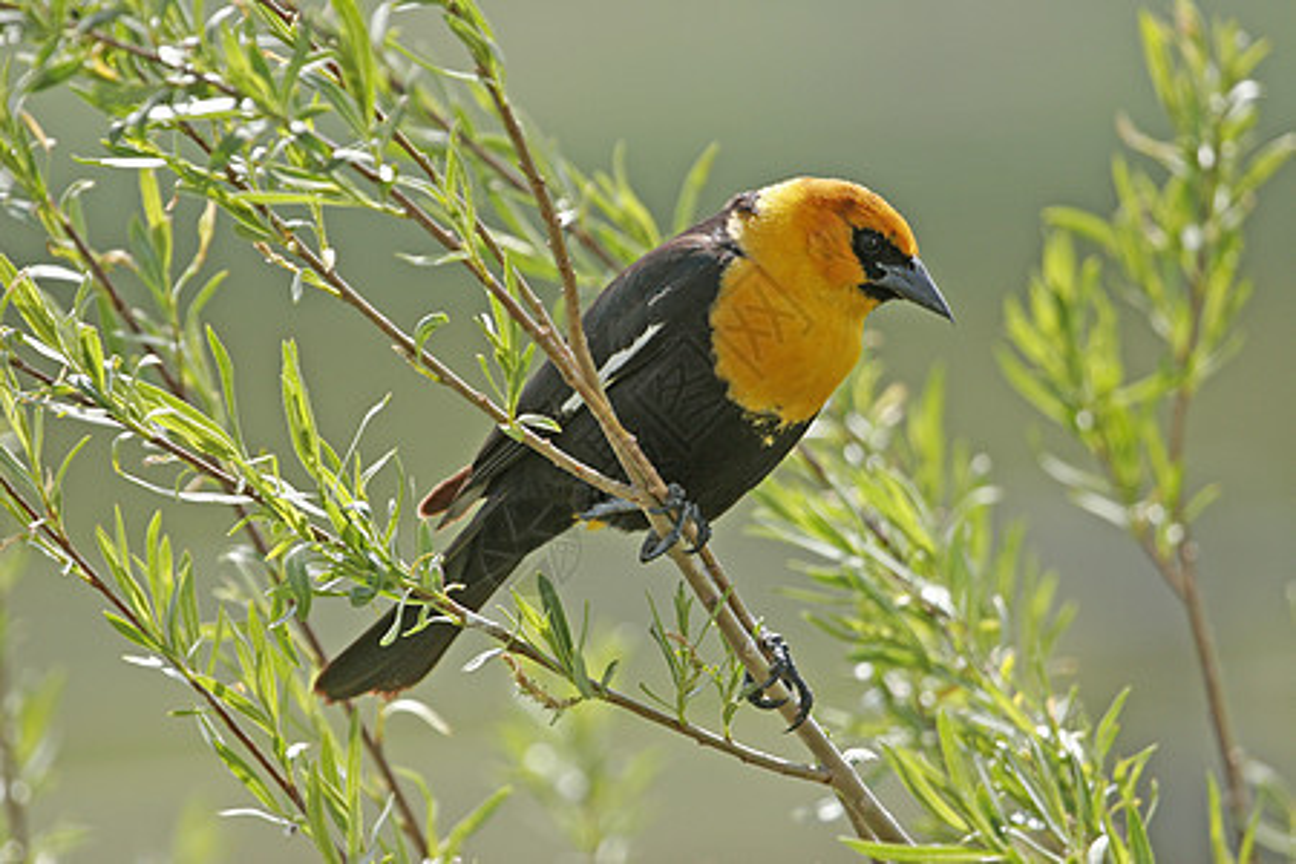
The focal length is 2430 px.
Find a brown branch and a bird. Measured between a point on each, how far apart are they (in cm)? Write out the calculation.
Brown branch: at (689, 568), depth: about 60.7 cm
Bird: at (678, 390), depth: about 79.2 cm
Difference across the image: about 4.8 cm
Depth difference = 79.2 - 60.7 = 18.5 cm
Distance = sqrt(difference across the image^2 + depth difference^2) = sqrt(4.8^2 + 18.5^2) = 19.1 cm
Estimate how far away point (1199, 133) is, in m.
0.743
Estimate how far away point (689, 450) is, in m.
0.784
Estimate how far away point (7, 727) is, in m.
0.696
